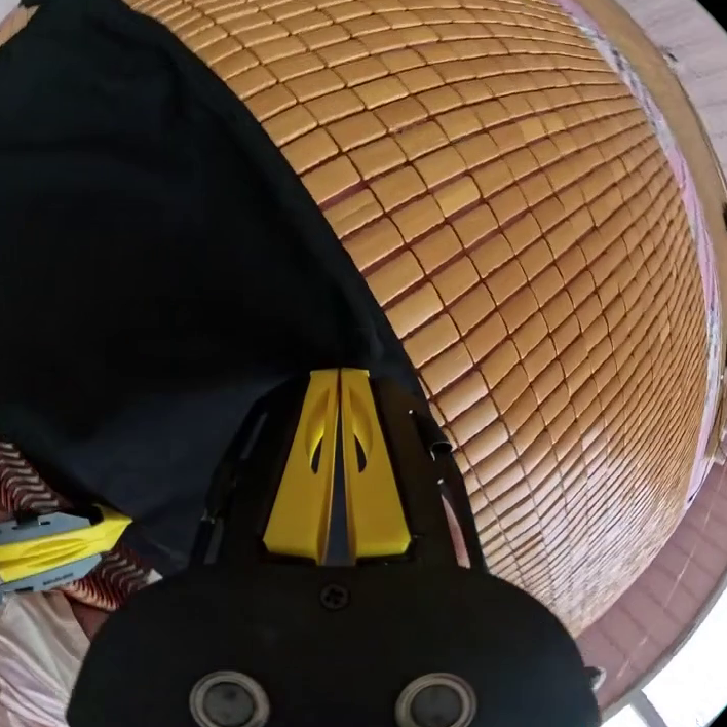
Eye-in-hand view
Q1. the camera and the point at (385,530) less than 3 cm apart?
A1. No.

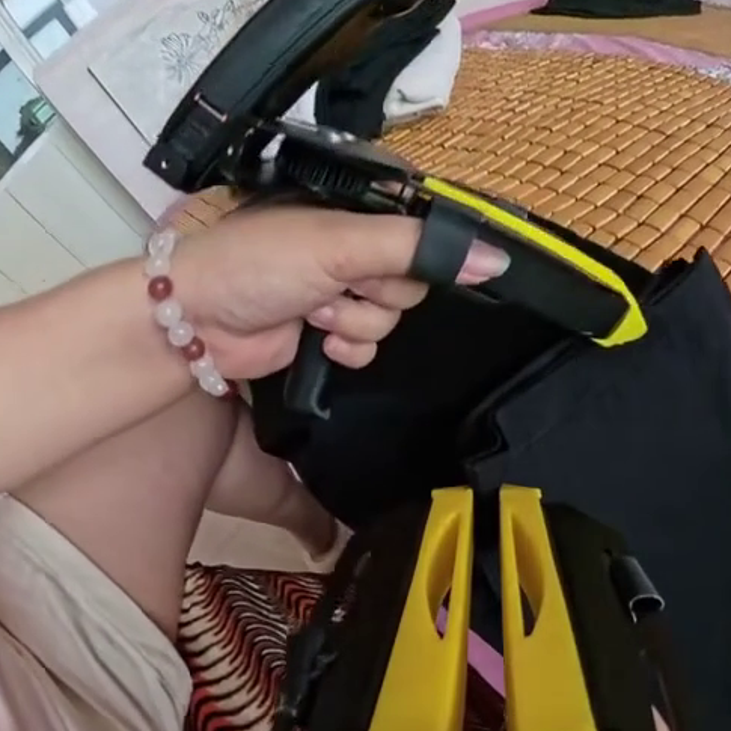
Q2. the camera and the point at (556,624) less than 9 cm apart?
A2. Yes.

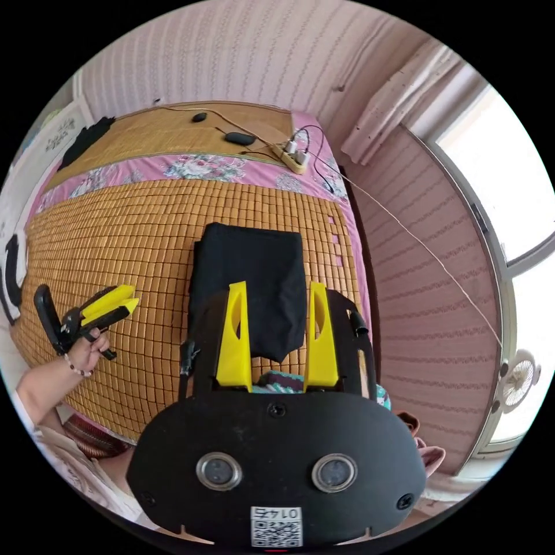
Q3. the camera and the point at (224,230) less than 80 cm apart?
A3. Yes.

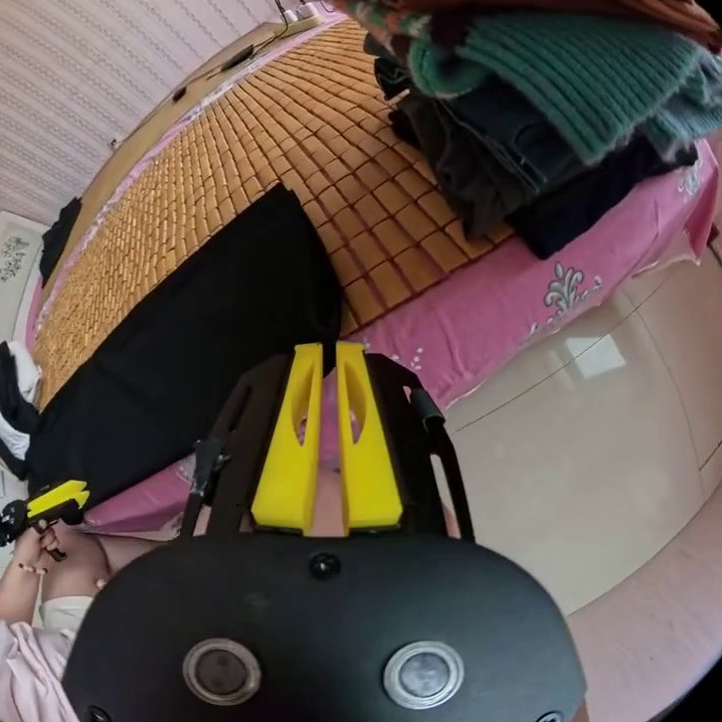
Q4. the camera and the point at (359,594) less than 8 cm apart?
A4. Yes.

